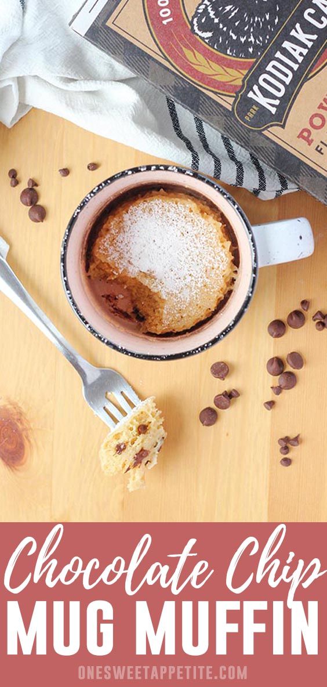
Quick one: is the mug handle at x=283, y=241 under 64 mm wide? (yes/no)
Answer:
Yes
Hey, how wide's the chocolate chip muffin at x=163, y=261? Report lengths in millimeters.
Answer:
69 mm
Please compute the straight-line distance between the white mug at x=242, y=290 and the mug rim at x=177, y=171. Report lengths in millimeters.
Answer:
64 mm
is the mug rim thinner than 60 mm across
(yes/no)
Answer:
No
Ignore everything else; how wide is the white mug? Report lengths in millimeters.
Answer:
90 mm
